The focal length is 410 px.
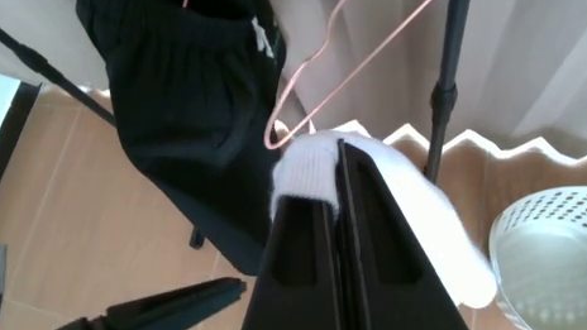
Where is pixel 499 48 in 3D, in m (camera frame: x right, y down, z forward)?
(0.459, -0.260, 0.908)

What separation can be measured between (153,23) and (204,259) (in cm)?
112.5

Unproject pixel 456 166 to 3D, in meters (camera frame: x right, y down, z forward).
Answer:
(0.536, 0.005, 1.338)

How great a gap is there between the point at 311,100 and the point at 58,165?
1.172 meters

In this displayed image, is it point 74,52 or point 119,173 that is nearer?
point 74,52

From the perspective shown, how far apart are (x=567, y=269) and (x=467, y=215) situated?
303 mm

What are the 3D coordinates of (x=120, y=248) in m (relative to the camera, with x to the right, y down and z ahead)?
(-0.635, 0.308, 1.511)

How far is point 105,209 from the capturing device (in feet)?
5.208

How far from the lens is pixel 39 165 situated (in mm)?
1746

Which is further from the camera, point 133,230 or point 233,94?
point 133,230

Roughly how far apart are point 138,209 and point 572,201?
1.395 m

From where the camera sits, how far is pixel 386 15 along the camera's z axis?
86.4 centimetres

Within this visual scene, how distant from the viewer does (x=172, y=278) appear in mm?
1426

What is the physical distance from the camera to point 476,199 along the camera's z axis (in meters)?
1.285

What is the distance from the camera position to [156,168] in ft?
1.525

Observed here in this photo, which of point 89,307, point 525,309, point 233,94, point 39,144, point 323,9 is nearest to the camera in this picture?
point 233,94

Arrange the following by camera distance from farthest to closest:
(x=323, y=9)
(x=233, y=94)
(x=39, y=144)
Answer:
(x=39, y=144)
(x=323, y=9)
(x=233, y=94)

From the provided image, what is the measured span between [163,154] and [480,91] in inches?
35.70

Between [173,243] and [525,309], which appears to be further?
[173,243]

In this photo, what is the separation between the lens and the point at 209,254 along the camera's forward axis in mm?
1428

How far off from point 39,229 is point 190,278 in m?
0.700

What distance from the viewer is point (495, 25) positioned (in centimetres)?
83.9

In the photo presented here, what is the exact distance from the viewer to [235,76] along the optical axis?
1.669ft
